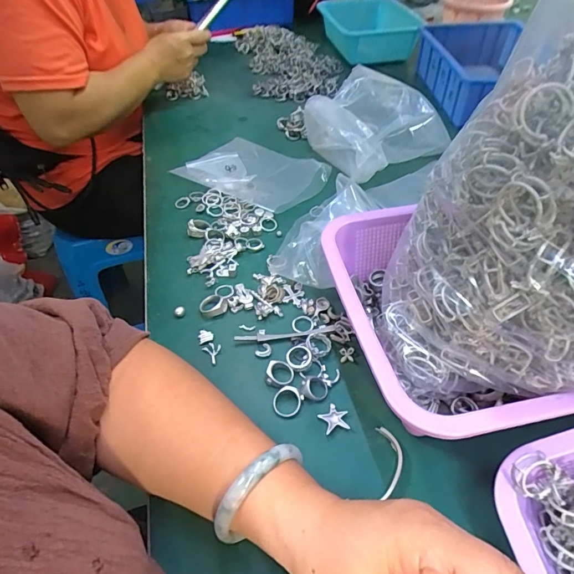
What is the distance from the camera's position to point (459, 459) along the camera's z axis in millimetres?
308

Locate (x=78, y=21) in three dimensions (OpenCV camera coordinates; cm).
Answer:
(-26.9, -34.4, 51.6)

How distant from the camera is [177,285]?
17.03 inches

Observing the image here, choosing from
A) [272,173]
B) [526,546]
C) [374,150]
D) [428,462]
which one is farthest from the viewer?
[272,173]

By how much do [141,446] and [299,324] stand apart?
18.9cm

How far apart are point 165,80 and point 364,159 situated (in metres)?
0.448

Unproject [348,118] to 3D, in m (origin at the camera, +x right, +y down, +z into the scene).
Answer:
(0.080, -0.220, 0.520)

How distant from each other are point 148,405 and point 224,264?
0.213m

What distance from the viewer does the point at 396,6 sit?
101.0 cm

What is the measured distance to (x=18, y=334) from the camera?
22.6 centimetres

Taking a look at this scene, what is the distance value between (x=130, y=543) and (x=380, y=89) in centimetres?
62.8

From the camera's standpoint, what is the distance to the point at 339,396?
342 mm

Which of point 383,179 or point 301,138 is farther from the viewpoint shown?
point 301,138

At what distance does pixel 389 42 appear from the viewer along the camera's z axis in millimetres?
872

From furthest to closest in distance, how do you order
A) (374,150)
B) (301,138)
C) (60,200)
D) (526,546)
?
(60,200)
(301,138)
(374,150)
(526,546)

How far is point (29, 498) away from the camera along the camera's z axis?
0.602 feet

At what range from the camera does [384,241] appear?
1.316ft

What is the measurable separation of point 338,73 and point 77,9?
55.4 centimetres

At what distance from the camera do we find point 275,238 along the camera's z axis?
0.488 meters

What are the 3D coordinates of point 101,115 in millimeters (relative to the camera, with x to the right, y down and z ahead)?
(-292, -270, 628)

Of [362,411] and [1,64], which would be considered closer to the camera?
[362,411]

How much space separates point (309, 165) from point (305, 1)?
984mm
